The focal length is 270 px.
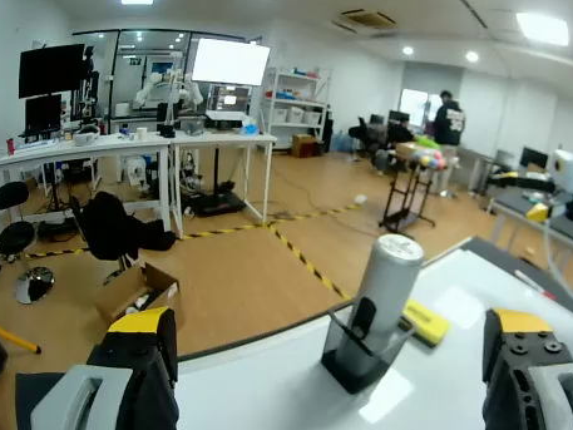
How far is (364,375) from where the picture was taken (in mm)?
245

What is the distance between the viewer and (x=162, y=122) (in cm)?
252.4

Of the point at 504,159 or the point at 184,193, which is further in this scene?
the point at 504,159

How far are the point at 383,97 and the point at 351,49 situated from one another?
1333mm

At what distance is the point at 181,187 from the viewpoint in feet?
8.759

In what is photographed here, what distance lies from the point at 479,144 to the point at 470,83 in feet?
4.006

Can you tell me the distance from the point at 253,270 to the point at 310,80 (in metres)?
4.170

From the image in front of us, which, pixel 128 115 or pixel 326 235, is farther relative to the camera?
pixel 128 115

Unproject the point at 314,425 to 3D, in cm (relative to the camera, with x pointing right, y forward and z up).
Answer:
(1.7, 22.8, -23.6)

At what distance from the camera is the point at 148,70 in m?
4.224

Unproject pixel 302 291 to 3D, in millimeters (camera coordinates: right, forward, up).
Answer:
(89, 1563, -463)

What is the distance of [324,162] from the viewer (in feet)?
14.734

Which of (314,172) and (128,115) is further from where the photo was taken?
(314,172)

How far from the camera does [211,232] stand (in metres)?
2.070

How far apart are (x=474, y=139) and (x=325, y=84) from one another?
3.070 meters

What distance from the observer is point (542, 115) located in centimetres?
260.3

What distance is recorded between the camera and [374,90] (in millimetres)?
5049

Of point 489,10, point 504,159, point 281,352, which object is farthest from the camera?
point 504,159

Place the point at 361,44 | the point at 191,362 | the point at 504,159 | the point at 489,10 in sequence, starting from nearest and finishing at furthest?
1. the point at 191,362
2. the point at 489,10
3. the point at 504,159
4. the point at 361,44

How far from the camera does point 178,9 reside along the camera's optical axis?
335.4cm

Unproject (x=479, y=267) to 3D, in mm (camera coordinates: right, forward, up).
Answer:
(473, 527, -143)

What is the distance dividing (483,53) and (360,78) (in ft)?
8.622

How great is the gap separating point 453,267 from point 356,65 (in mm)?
5299
